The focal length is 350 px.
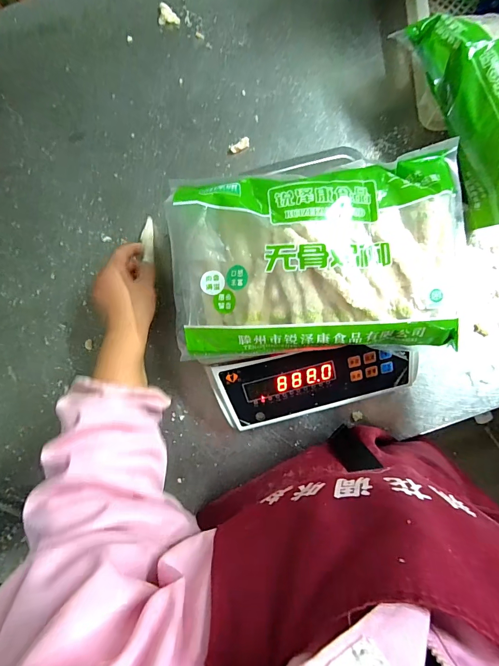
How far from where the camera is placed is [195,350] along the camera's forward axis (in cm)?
40.1

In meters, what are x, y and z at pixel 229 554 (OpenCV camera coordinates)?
(-0.014, 0.159, 0.252)

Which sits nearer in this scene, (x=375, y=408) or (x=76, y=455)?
(x=76, y=455)

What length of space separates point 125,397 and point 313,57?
599 mm

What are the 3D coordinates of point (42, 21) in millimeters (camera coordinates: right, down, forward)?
(-354, -530, 602)

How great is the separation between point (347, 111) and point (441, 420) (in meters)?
0.51

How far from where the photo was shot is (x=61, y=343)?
56.6 cm

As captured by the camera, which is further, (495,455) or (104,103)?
(495,455)

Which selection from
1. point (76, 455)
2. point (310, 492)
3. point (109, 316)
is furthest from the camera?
point (109, 316)

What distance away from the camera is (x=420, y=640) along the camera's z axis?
6.18 inches

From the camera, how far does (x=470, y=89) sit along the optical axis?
17.60 inches

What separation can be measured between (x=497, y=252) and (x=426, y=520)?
0.48 metres

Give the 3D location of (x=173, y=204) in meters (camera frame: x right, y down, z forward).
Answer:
(-0.079, -0.132, 0.363)

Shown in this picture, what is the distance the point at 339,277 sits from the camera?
0.36 meters

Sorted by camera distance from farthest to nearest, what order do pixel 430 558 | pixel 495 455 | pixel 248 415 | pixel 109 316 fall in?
1. pixel 495 455
2. pixel 248 415
3. pixel 109 316
4. pixel 430 558

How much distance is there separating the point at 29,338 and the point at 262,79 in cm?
56.2

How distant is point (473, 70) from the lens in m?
0.44

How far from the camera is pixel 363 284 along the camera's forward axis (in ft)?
1.20

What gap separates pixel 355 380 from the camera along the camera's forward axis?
48.4cm

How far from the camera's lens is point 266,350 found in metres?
0.40

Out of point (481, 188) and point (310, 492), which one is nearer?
point (310, 492)

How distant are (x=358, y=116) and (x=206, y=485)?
2.075 ft

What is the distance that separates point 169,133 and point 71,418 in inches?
18.32
